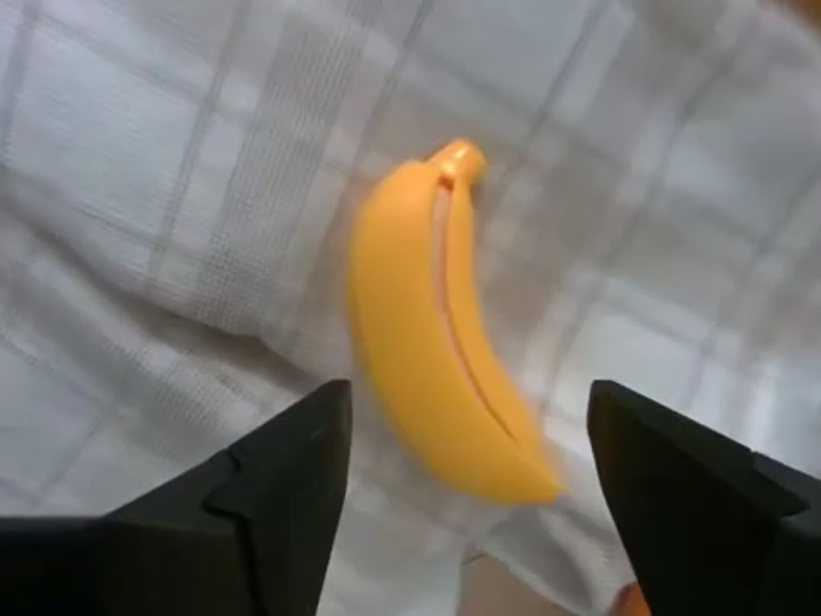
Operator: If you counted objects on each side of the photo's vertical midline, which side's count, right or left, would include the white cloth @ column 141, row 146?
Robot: left
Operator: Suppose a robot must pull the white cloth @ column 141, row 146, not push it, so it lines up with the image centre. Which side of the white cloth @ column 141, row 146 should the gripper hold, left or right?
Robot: right
